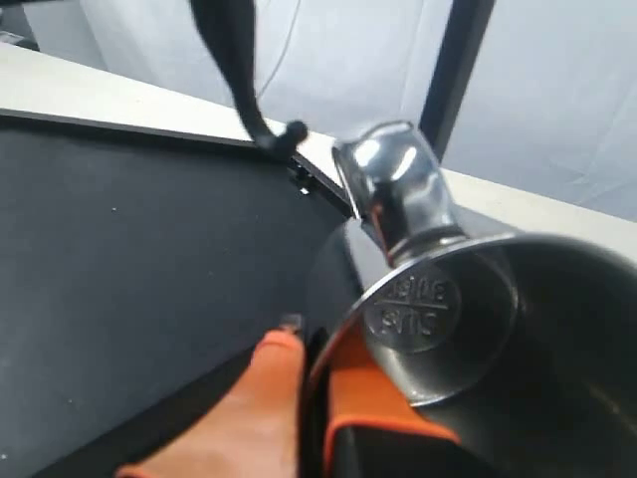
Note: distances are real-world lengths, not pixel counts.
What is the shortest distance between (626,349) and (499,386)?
0.041 meters

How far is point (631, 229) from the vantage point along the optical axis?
571 millimetres

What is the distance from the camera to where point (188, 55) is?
0.777m

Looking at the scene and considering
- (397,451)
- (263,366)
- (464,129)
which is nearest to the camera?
(397,451)

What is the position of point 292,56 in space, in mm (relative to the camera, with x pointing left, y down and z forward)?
(34, -224, 674)

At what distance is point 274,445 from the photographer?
0.065 metres

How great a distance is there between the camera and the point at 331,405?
8.0 cm

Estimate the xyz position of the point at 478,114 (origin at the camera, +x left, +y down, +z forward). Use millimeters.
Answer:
(-203, -134, 623)

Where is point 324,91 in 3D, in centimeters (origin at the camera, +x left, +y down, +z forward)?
(-1.1, -18.0, 68.6)

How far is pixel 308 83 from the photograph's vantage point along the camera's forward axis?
2.262 feet

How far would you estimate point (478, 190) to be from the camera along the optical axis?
59.7 centimetres

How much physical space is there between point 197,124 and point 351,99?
211mm

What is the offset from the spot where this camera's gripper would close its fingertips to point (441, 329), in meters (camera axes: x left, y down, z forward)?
(-0.039, 0.002, 0.034)

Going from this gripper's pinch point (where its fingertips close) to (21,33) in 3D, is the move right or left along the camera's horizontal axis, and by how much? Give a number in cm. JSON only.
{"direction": "left", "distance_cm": 50.8}

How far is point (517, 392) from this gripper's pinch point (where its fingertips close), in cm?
6.6

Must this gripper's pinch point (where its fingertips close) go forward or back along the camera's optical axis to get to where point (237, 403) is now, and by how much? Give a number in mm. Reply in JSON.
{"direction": "back", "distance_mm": 43}

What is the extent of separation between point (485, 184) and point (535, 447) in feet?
1.664

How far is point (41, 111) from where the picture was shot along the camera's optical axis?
62.8 centimetres

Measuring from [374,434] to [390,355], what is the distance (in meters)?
0.085

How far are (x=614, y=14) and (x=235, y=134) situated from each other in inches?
17.38

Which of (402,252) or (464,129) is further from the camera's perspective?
(464,129)

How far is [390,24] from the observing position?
0.593 meters

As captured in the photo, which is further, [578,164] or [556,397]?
[578,164]

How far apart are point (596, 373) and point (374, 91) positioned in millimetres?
569

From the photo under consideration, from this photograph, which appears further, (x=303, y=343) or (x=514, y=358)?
(x=514, y=358)

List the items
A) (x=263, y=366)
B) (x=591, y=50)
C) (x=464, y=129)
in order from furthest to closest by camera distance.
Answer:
(x=464, y=129)
(x=591, y=50)
(x=263, y=366)

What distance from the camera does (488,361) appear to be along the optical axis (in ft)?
0.500
